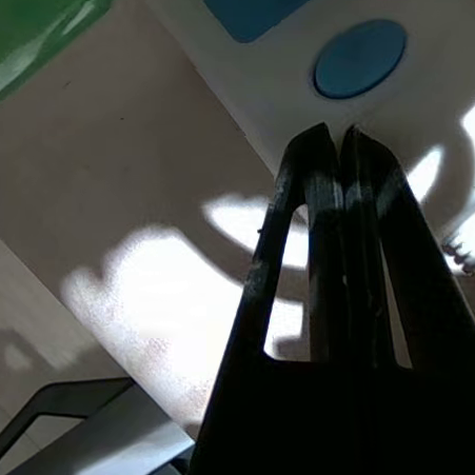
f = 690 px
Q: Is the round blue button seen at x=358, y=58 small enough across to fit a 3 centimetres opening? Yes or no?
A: Yes.
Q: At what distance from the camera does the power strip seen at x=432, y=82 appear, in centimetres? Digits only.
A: 13.2
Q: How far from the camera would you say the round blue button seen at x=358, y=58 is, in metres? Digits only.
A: 0.135
